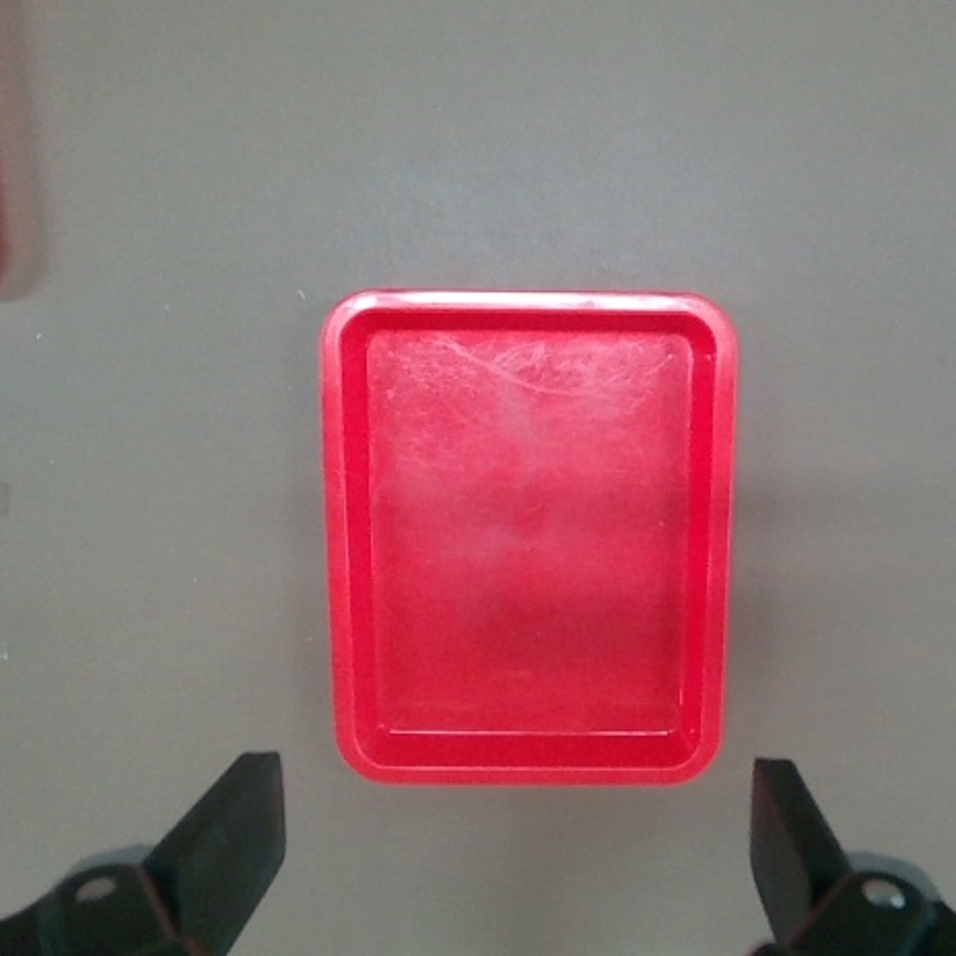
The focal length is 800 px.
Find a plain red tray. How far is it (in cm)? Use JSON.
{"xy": [532, 536], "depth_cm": 55.2}
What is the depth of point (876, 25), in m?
0.501
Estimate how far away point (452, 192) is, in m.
0.516
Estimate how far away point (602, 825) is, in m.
0.586
